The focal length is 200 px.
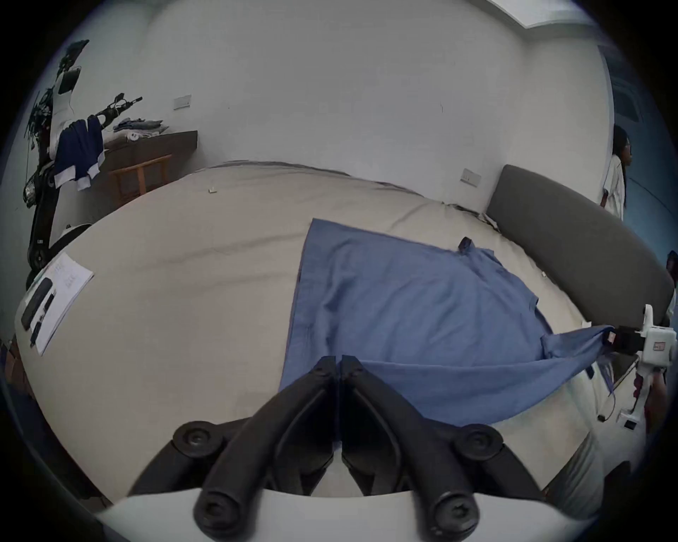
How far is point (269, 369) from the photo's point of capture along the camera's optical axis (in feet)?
0.624

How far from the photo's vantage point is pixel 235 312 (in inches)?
9.30

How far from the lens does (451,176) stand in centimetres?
117.8

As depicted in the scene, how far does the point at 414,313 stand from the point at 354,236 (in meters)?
0.245

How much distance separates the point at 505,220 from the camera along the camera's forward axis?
1.061 m

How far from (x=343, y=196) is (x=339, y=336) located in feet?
2.054

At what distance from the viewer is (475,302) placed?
36.2cm

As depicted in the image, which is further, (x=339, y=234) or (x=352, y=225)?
(x=352, y=225)

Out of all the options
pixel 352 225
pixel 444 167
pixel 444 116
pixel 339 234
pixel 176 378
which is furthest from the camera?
pixel 444 167

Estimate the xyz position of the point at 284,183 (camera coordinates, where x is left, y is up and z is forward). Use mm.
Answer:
(225, 364, 757)

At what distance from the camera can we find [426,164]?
1146 millimetres

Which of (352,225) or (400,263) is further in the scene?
(352,225)

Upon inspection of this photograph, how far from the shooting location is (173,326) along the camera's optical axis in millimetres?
192

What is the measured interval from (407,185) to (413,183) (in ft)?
0.146

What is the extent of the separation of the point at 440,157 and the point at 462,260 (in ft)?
3.323

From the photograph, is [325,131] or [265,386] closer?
[265,386]

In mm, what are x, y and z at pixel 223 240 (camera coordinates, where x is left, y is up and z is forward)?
(233, 63, 358)

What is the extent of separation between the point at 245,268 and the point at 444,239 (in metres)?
0.607

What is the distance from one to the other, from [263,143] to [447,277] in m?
1.310

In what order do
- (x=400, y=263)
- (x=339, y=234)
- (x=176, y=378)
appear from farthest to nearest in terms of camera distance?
(x=339, y=234) → (x=400, y=263) → (x=176, y=378)

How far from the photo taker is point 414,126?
39.29 inches

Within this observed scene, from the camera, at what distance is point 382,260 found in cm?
41.4

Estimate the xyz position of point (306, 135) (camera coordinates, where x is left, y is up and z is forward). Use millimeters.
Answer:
(206, 857, 1062)
